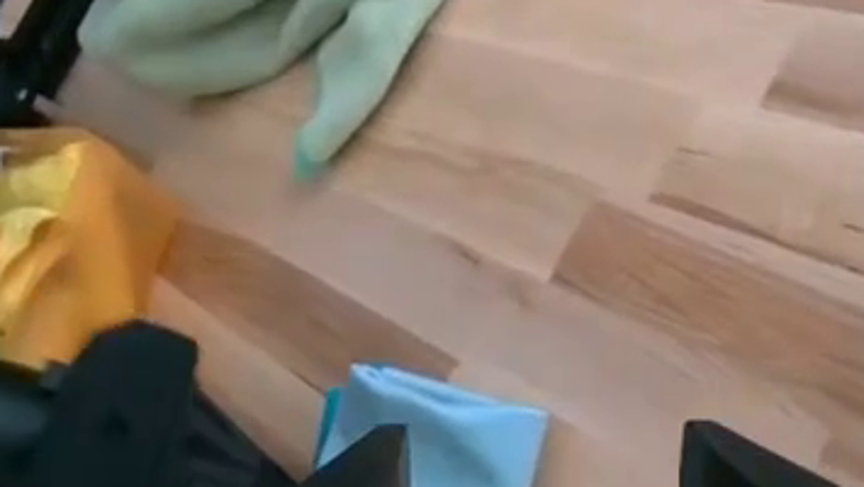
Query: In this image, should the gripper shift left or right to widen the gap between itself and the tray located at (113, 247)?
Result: Right
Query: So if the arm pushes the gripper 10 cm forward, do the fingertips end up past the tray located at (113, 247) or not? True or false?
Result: False
